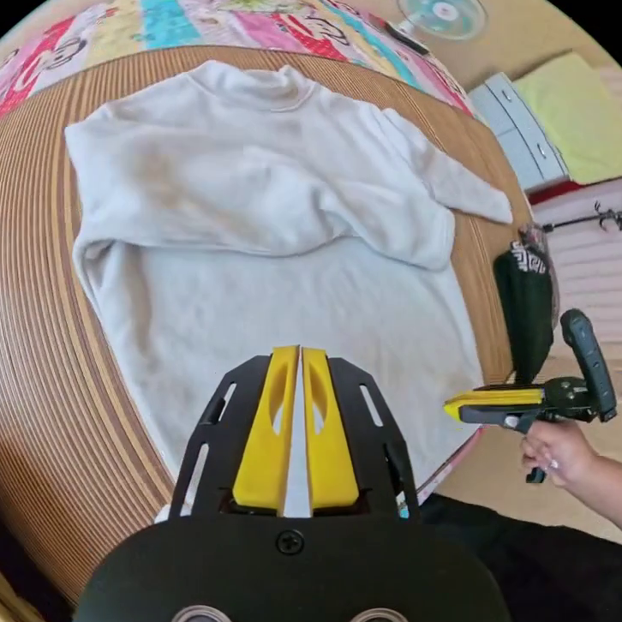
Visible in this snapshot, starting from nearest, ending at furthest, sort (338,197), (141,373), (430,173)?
(141,373)
(338,197)
(430,173)

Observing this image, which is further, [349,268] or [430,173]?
[430,173]

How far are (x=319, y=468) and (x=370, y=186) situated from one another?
376 millimetres

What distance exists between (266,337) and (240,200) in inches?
6.21

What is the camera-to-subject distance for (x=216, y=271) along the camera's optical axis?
233 millimetres

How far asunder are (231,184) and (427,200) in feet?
1.044

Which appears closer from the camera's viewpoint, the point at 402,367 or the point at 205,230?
the point at 205,230

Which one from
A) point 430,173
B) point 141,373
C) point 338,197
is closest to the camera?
point 141,373

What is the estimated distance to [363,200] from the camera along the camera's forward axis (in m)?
0.328

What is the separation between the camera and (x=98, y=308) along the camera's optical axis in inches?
6.90

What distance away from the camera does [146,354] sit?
19.1 centimetres

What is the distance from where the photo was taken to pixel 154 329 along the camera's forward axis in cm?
19.8

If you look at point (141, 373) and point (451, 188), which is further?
point (451, 188)

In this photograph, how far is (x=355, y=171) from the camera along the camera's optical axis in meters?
0.338

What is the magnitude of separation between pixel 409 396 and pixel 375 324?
0.406ft

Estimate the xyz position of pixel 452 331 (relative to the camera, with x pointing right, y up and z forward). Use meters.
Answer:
(0.255, -0.029, 0.392)

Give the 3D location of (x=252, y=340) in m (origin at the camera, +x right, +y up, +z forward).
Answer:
(-0.059, -0.029, 0.238)

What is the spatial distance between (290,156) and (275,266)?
16.2 centimetres

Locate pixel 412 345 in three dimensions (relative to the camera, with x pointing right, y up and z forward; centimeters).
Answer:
(15.1, -4.8, 33.8)

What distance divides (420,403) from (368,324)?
0.159 metres

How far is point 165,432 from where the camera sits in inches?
7.29

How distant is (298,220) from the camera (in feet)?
0.918

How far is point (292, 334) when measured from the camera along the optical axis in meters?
0.258
